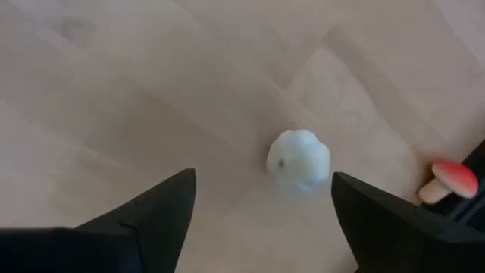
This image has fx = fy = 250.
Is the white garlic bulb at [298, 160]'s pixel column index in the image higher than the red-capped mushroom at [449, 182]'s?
no
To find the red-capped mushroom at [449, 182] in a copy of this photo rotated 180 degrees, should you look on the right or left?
left
